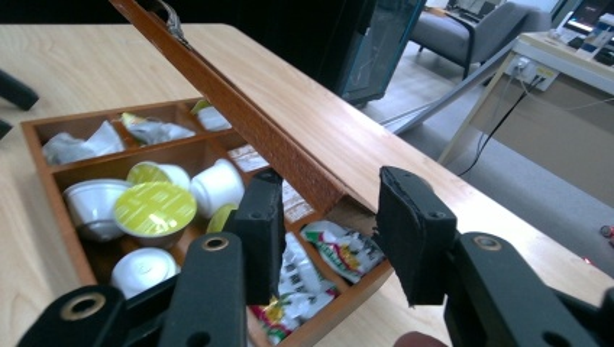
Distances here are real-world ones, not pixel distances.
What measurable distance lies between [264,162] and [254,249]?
0.238 m

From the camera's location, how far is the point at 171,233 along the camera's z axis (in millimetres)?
208

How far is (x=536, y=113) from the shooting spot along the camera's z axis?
4.308 ft

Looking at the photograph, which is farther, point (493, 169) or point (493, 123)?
point (493, 169)

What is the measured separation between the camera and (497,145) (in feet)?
7.544

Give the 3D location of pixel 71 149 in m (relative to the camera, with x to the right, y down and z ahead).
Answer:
(-0.195, -0.020, 0.260)

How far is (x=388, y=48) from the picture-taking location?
1.988 m

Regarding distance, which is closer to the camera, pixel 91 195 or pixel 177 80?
pixel 91 195

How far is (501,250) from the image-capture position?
0.065 metres

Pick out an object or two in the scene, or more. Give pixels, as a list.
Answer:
- lid (239, 120)

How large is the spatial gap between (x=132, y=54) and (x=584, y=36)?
70.48 inches

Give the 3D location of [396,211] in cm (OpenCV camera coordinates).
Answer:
(2.4, 1.1, 8.6)

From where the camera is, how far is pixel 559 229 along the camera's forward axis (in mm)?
1681

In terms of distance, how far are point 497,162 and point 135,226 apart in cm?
234.0

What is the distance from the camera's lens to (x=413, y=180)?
91 millimetres

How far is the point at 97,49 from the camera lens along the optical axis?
1.542 feet

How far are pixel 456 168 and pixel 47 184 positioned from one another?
187.6cm

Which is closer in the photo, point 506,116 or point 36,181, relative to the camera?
point 36,181
